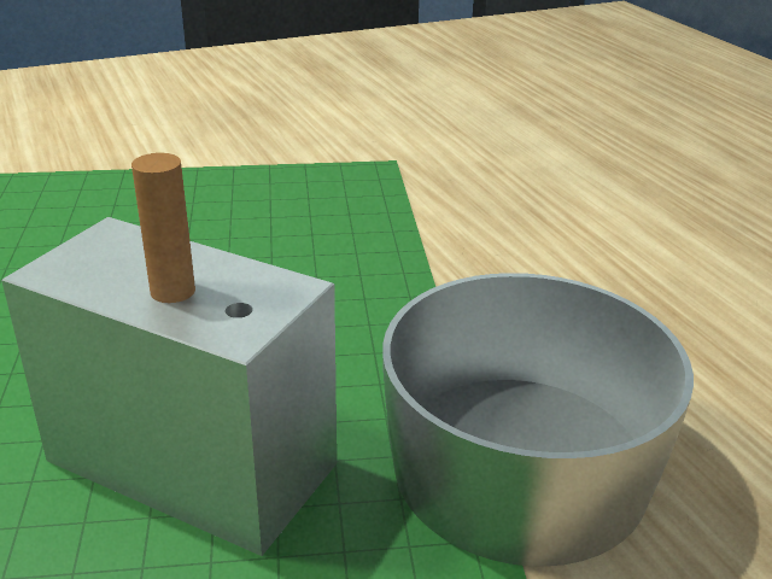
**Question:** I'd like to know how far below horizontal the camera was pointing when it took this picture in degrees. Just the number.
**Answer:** 32

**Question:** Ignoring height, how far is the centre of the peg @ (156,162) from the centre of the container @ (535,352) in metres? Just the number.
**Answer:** 0.11

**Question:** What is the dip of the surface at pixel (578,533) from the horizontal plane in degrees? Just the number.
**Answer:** 83

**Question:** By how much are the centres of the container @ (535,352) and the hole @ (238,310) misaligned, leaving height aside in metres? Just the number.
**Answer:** 0.09

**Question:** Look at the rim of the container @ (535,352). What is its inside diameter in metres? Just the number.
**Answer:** 0.09

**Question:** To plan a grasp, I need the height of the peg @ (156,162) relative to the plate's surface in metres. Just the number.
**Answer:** 0.04

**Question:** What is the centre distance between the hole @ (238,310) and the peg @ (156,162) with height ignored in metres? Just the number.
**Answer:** 0.02

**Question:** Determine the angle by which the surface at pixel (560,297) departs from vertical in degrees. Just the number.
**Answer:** 3

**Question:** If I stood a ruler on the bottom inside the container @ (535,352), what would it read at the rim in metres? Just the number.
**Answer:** 0.04

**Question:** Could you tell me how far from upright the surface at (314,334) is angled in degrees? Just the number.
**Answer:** 0

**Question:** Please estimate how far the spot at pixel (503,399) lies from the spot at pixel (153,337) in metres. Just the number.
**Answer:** 0.14

